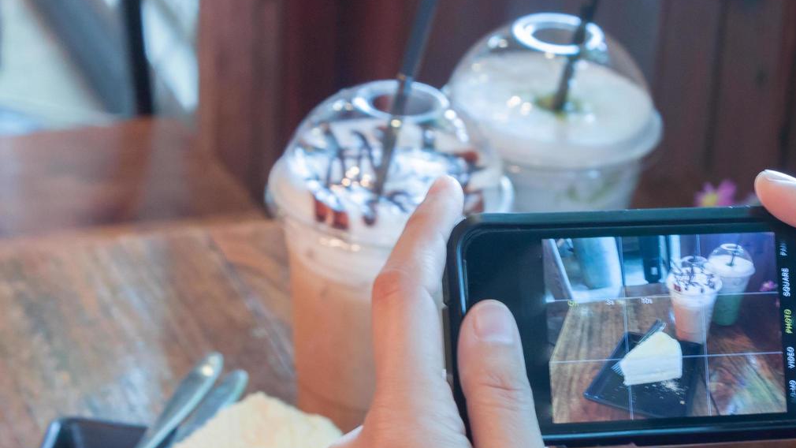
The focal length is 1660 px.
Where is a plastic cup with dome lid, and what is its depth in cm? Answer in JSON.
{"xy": [568, 133], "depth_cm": 74.4}
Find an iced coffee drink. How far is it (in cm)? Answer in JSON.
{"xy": [363, 224], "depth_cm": 62.8}
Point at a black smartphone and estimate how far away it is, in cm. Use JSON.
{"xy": [673, 326], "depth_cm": 53.5}
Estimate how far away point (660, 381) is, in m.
0.536
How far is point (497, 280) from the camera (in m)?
0.522
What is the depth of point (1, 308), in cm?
72.8
